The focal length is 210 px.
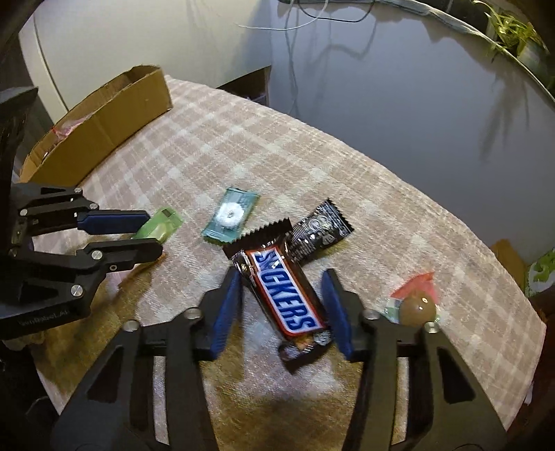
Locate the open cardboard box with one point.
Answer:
[104, 121]

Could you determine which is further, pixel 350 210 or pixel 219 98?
pixel 219 98

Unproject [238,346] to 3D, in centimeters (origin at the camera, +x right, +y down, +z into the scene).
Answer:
(-2.3, 7.3, 10.6)

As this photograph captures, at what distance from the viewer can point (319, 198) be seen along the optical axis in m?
0.156

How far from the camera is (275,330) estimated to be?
11.1 centimetres

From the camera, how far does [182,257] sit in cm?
13.6

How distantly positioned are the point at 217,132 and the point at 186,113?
0.244 feet

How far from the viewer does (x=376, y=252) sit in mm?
133

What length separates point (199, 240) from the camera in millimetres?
142

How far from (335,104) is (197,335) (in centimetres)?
69.0

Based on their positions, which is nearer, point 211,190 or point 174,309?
point 174,309

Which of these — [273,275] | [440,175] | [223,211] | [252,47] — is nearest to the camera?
[273,275]

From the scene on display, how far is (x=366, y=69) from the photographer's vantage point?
16.93 inches

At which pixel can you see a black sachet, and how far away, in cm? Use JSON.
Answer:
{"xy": [319, 231], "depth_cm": 13.1}

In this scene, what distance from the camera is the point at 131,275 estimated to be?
0.127 m

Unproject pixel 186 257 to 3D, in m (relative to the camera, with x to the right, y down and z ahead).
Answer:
(-0.063, 0.027, 0.135)

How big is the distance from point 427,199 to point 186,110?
28.9 centimetres

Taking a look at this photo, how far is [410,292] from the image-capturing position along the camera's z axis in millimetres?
108

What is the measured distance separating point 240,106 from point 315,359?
0.258 metres

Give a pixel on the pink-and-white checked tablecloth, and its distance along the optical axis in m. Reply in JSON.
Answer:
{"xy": [347, 180], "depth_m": 0.164}
